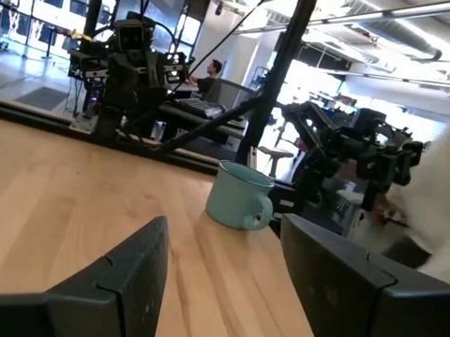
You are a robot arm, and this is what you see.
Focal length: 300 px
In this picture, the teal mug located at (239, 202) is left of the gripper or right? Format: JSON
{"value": "right"}
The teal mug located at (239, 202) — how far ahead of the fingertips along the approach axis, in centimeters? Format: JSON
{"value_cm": 37.8}
